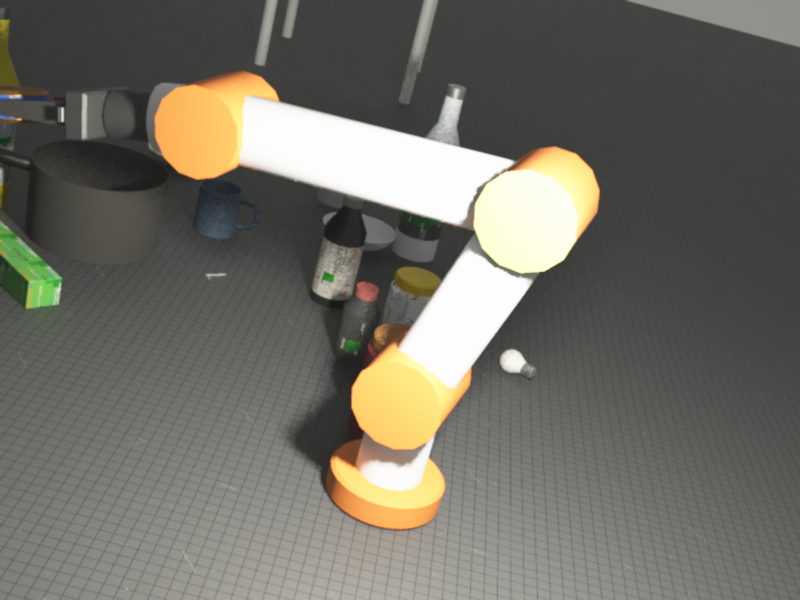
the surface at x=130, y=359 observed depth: 4.6 ft
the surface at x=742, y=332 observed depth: 6.6 ft
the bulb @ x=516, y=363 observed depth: 5.3 ft
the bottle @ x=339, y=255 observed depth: 5.4 ft
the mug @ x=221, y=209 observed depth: 5.9 ft
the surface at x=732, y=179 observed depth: 9.8 ft
